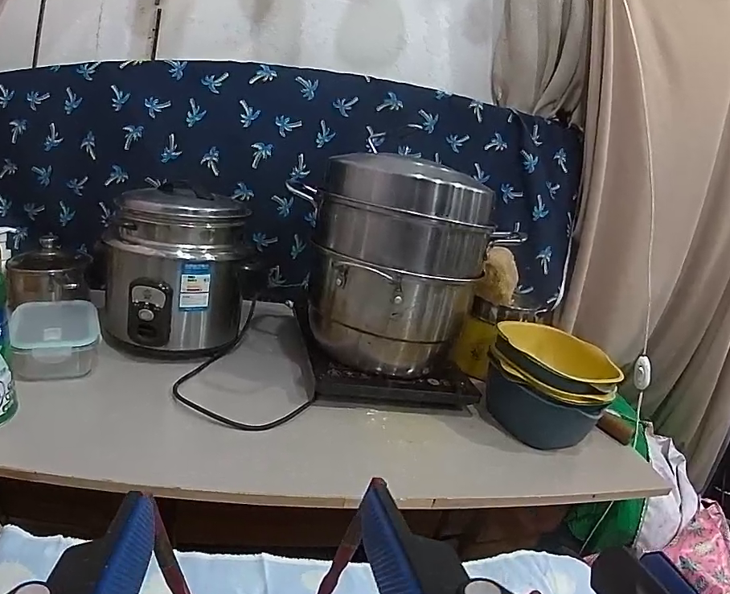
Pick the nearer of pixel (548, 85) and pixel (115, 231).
Pixel (115, 231).
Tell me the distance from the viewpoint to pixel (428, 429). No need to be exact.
74 cm.
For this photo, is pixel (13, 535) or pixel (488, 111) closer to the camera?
Pixel (13, 535).
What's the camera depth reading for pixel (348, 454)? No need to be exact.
63 cm.
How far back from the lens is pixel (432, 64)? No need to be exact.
112 cm.
